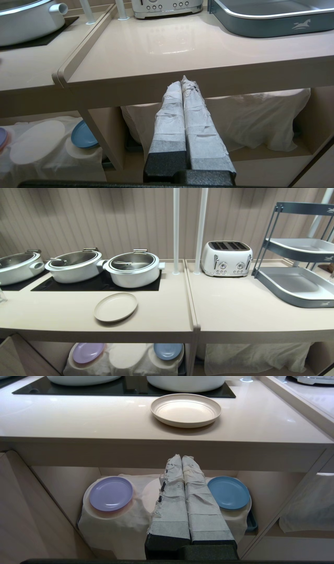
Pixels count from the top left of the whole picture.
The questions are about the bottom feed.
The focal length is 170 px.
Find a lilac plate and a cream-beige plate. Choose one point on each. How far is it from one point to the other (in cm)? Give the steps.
Lilac plate: at (110, 493), depth: about 81.3 cm
Cream-beige plate: at (185, 409), depth: about 52.7 cm
Gap in the image plane: about 44.4 cm
Depth gap = 81.3 - 52.7 = 28.6 cm
Distance = sqrt(gap in the image plane^2 + depth gap^2) = sqrt(44.4^2 + 28.6^2) = 52.8 cm
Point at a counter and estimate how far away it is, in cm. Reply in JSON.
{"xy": [78, 420], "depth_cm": 47.2}
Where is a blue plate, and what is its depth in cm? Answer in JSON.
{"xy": [228, 492], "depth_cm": 82.2}
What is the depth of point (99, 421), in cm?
46.4
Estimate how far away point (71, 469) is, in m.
0.715
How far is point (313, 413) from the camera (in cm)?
46.3
